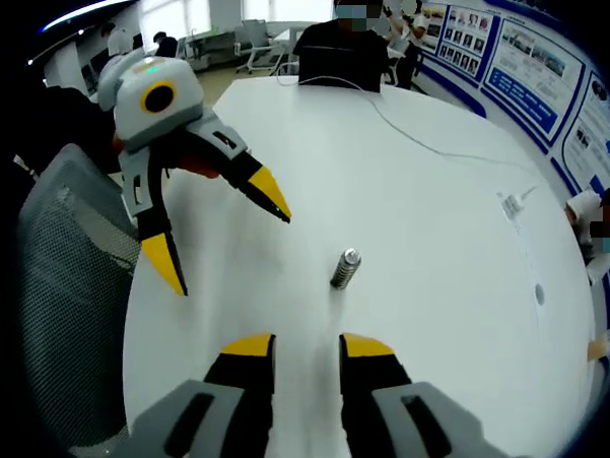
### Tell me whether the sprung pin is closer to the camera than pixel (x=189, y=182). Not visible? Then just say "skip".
yes

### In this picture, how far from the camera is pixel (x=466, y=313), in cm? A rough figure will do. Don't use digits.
eighteen centimetres

